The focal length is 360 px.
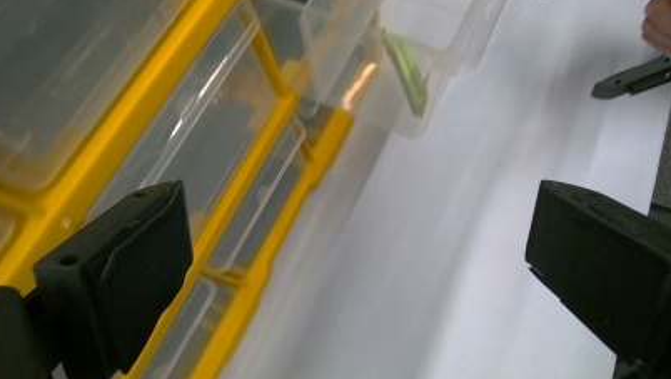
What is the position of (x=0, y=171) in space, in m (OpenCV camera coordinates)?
(-0.110, -0.006, 0.117)

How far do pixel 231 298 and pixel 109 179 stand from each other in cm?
17.1

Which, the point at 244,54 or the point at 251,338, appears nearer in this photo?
the point at 244,54

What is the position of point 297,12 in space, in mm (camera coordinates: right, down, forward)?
(-17, -82, 167)

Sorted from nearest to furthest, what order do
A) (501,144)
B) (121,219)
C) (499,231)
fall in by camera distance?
(121,219)
(499,231)
(501,144)

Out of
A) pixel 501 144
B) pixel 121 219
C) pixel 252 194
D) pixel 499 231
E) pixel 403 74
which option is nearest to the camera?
pixel 121 219

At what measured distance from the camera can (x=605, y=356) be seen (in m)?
0.26

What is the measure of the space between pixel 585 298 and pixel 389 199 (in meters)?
0.25

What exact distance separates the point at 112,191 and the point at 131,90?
3.9 centimetres

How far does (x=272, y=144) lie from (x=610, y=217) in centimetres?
19.4

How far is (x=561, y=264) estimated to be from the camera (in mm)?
83

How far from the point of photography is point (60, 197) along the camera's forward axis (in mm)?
122

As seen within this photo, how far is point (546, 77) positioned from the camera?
357mm

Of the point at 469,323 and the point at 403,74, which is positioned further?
the point at 469,323

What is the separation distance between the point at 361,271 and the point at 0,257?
0.782ft

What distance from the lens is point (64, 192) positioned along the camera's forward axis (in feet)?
0.40

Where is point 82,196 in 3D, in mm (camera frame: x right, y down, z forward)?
(-90, 2, 127)

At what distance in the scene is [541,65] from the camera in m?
0.36

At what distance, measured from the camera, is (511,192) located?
31.9 centimetres

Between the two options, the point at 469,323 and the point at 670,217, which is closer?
the point at 469,323

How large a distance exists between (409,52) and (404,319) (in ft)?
0.70

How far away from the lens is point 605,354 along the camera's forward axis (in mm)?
265

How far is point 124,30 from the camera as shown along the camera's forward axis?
0.446 ft
